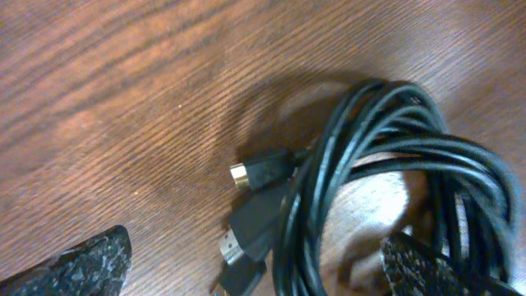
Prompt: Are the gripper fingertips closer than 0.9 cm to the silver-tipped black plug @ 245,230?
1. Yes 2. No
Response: 2.

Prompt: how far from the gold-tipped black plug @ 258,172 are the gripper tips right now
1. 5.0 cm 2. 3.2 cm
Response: 2.

